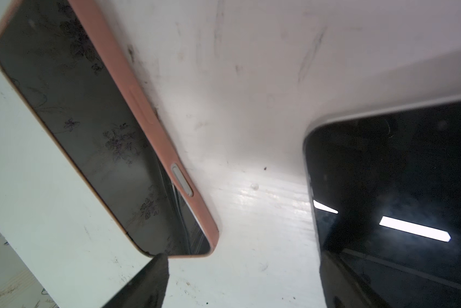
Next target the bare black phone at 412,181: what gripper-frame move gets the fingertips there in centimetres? 6 centimetres to the right, 5 centimetres up and 1 centimetre back.
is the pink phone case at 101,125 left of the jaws Yes.
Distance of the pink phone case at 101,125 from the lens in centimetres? 10 centimetres.
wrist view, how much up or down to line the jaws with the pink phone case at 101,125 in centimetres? 6 centimetres up.
